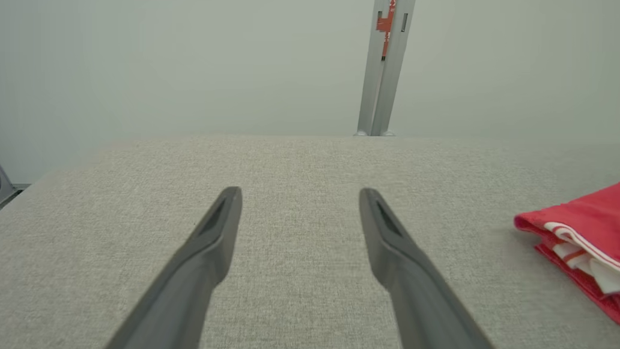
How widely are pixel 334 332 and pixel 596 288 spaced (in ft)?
0.62

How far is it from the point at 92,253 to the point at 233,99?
0.52 m

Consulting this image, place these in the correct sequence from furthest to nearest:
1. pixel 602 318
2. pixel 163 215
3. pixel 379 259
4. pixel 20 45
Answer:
1. pixel 20 45
2. pixel 163 215
3. pixel 602 318
4. pixel 379 259

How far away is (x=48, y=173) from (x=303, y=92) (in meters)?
0.50

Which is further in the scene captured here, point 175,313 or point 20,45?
point 20,45

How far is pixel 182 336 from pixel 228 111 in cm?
68.4

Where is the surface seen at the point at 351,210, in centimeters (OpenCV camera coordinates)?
(3.8, 3.3, 27.0)

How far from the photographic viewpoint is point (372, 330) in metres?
0.18

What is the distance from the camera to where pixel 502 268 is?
8.69 inches

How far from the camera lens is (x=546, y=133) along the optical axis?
76.6cm

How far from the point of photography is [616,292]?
19.1 cm

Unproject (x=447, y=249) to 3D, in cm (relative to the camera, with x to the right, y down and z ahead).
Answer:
(10.8, 5.9, 23.4)

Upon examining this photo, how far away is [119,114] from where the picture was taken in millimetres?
682

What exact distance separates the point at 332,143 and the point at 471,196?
0.17 meters

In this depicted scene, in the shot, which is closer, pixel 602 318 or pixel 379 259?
pixel 379 259

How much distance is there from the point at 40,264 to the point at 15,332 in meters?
0.06

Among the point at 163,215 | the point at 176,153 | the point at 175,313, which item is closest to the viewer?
the point at 175,313

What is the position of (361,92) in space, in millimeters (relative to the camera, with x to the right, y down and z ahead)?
(119, -191, 690)

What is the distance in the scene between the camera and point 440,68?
67.0cm

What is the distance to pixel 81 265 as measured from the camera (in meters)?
0.21

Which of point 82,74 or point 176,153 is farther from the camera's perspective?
point 82,74

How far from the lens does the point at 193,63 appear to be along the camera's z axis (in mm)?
633

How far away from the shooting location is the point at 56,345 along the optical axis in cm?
16.1
